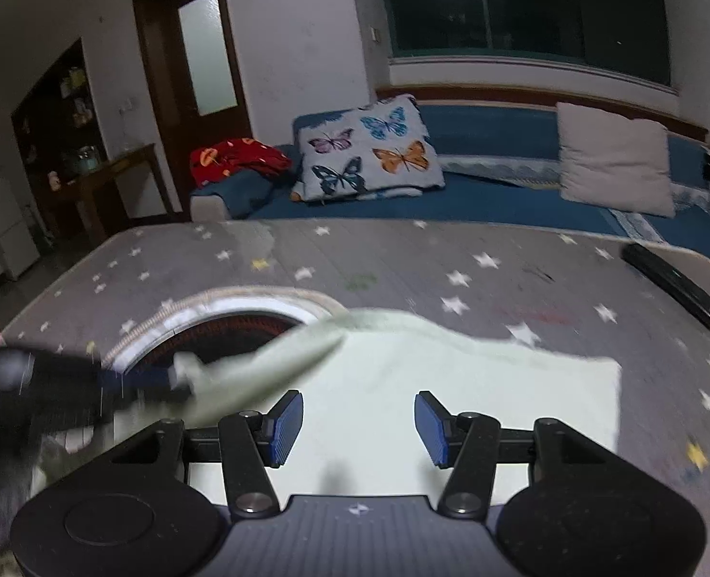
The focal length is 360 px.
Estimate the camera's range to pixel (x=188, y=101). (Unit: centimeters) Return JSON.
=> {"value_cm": 232.2}
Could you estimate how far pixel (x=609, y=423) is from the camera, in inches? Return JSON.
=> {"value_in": 7.4}
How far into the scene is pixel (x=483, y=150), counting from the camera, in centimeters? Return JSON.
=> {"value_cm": 157.9}
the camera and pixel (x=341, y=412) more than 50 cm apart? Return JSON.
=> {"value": false}
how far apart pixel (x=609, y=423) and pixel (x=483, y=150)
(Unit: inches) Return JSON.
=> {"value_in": 65.1}
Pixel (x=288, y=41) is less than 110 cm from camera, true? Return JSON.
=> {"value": false}
